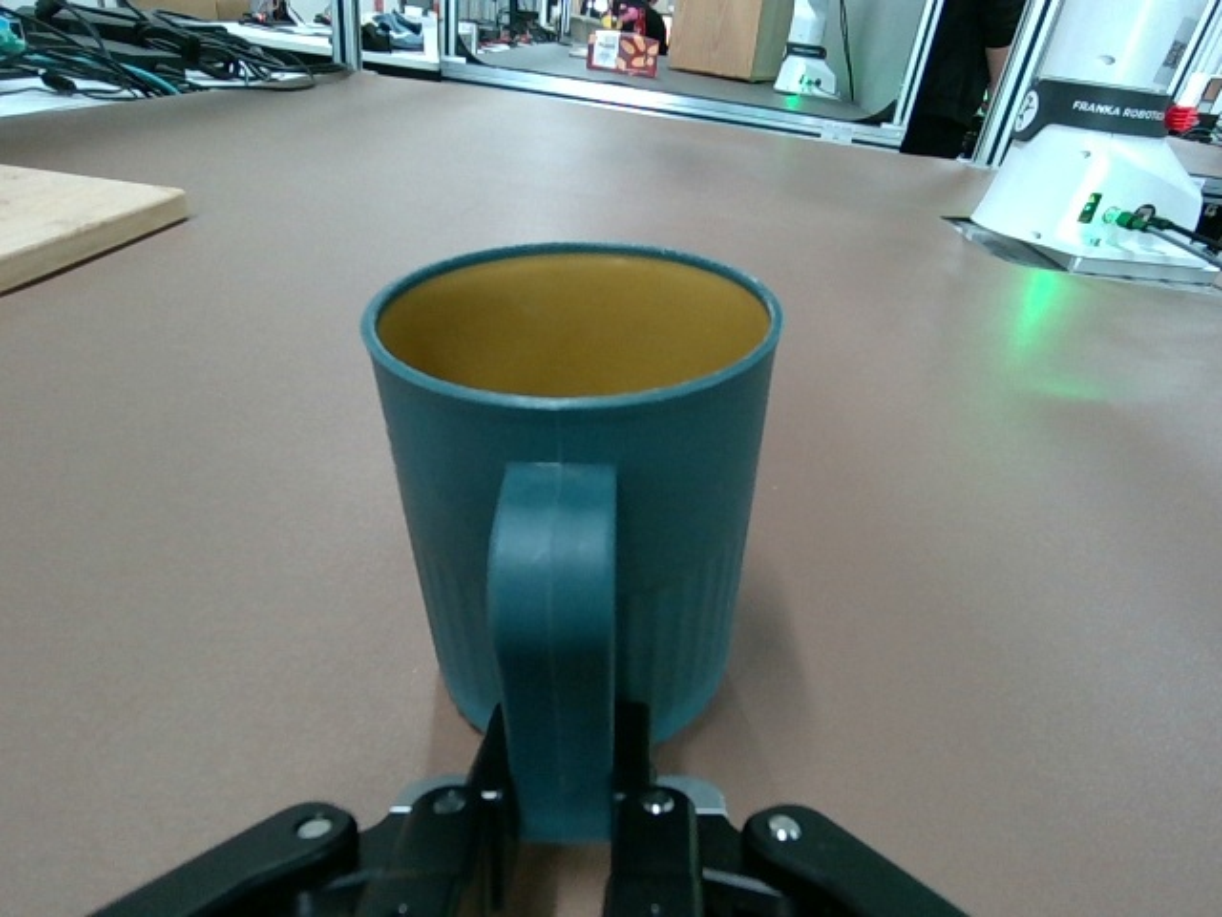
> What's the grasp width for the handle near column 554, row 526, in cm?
1.8 cm
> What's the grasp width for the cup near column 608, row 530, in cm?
6.9 cm
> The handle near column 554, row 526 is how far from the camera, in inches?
4.4 in
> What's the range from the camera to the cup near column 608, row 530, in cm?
11.2 cm
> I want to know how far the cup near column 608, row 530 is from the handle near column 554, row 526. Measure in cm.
0.8 cm
